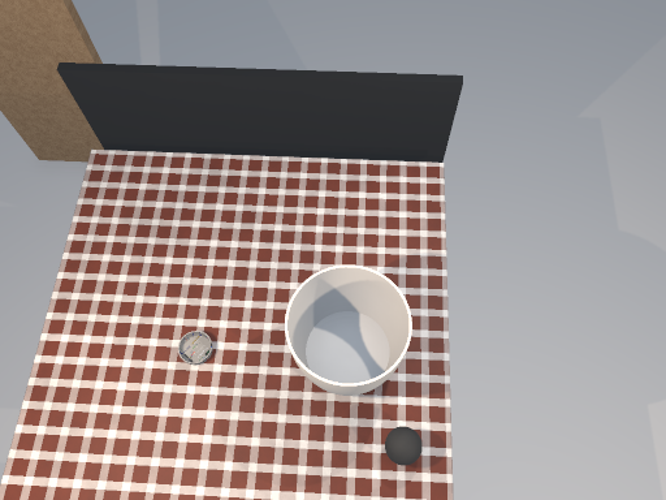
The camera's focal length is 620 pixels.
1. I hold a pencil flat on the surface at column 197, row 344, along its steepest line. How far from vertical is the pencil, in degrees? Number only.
89
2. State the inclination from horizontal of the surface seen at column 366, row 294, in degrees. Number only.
81
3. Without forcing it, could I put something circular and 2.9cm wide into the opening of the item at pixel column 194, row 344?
yep
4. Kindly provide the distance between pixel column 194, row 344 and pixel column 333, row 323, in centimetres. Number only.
27.8
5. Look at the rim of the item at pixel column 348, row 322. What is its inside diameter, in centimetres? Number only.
20.9
